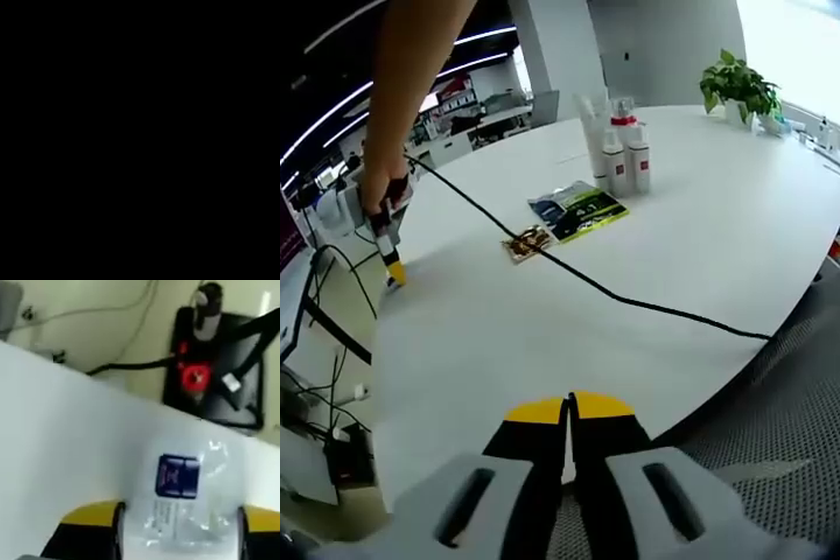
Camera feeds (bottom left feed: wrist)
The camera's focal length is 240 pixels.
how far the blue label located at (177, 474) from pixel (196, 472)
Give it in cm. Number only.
0.9
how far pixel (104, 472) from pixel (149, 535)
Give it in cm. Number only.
4.0
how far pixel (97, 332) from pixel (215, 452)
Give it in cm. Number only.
99.6
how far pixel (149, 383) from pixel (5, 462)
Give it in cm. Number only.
82.4
